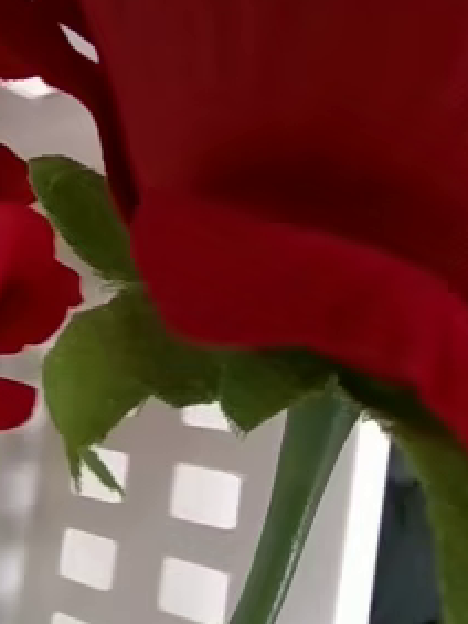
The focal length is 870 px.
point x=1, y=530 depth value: 25.0 centimeters.
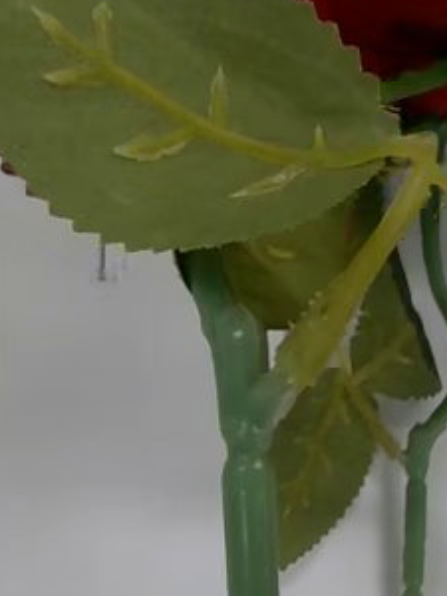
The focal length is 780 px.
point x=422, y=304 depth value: 22.6 centimeters.
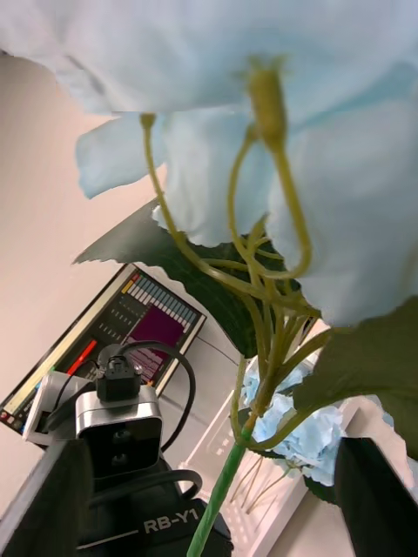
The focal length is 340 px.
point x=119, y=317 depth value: 203.3 centimeters.
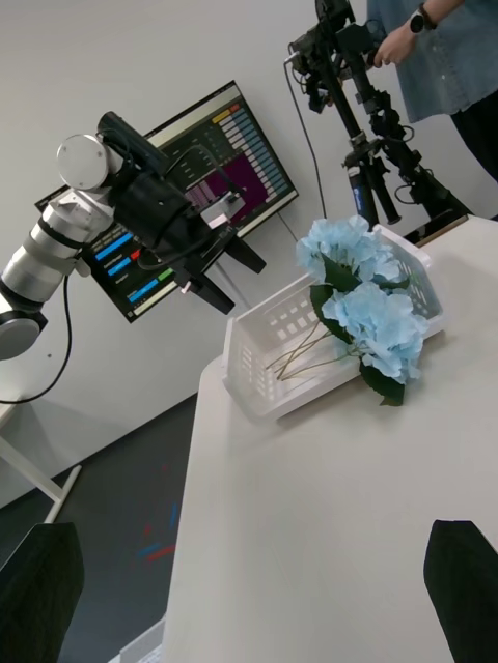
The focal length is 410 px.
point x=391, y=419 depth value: 54.1 centimeters.
